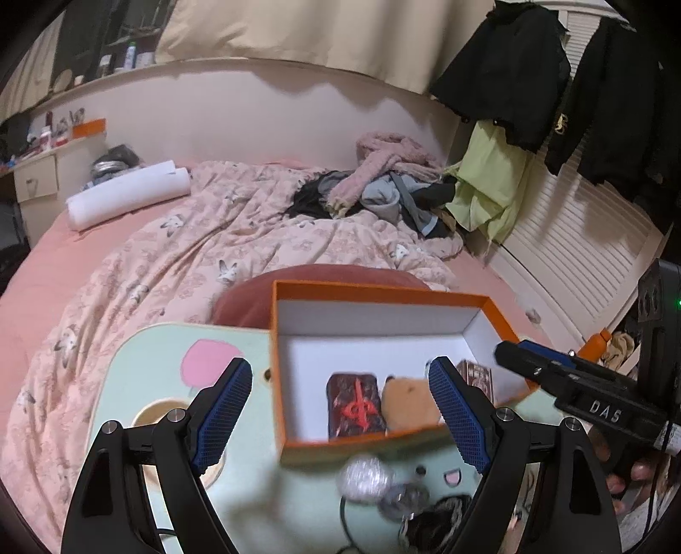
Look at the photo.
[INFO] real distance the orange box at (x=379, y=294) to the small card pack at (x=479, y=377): 0.137 metres
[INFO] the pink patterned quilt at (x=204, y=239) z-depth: 0.582 metres
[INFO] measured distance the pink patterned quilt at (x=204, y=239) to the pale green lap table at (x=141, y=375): 0.490 metres
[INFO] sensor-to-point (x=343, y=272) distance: 0.335 metres
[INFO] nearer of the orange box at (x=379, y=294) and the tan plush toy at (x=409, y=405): the tan plush toy
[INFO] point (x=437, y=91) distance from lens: 0.870 metres
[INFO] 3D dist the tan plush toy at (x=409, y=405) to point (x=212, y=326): 0.187 metres
